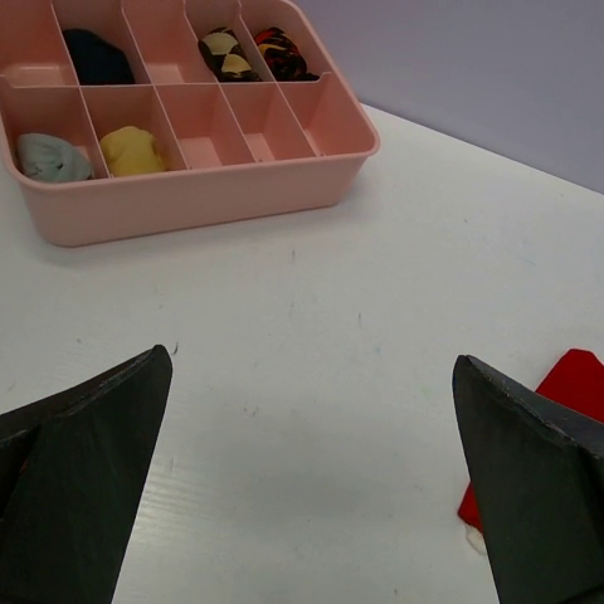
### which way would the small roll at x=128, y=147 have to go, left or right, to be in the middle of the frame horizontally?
right

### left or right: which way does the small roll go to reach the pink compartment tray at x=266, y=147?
right

